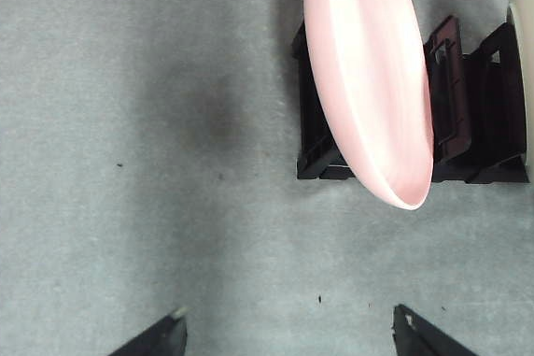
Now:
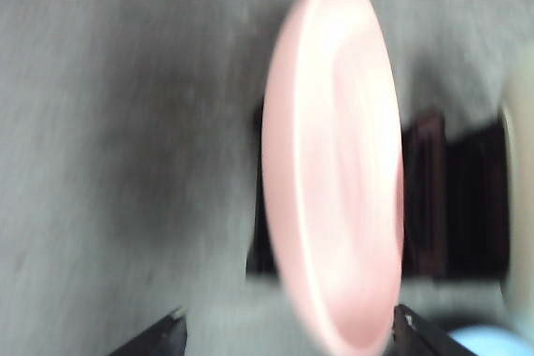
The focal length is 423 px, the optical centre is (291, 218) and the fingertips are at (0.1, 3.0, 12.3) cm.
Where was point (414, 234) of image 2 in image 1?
[442, 134]
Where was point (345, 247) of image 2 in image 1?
[385, 137]
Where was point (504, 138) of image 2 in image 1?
[515, 36]
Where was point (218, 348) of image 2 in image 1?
[280, 231]
